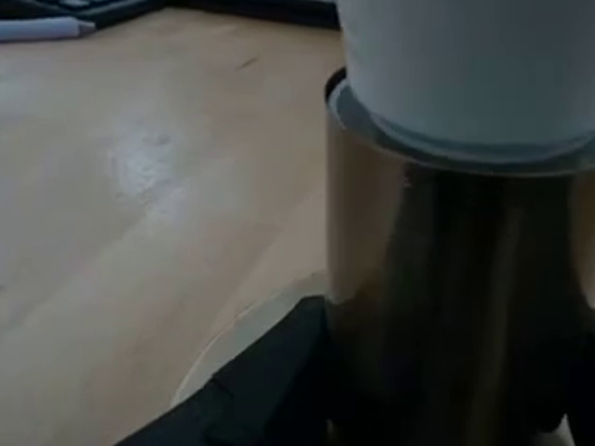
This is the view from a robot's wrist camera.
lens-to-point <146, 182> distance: 23 centimeters
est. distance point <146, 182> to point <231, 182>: 3 centimeters
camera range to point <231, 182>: 24 centimeters
